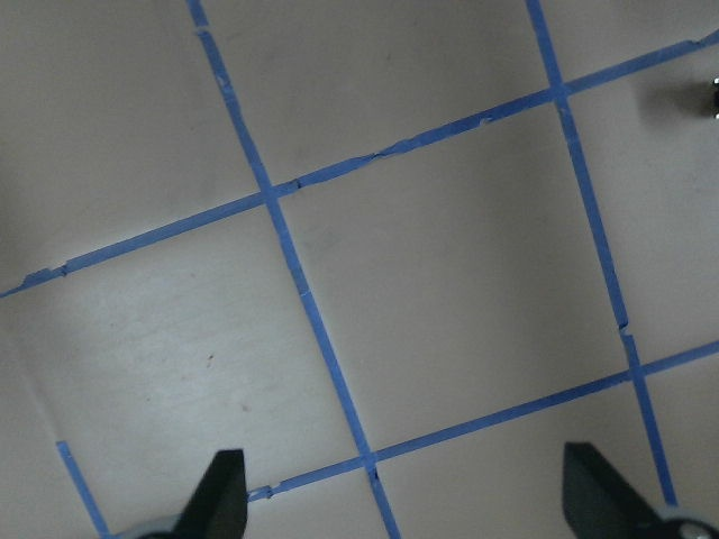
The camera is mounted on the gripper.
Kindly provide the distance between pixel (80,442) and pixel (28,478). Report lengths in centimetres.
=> roughly 6.0 cm
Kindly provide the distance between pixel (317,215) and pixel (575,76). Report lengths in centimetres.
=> roughly 22.5 cm
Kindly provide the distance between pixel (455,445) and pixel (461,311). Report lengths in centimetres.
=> roughly 11.9 cm
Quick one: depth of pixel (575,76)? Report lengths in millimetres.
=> roughly 399 mm
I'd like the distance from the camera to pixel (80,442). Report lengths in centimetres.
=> roughly 45.1 cm
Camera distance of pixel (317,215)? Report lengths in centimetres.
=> roughly 41.7 cm
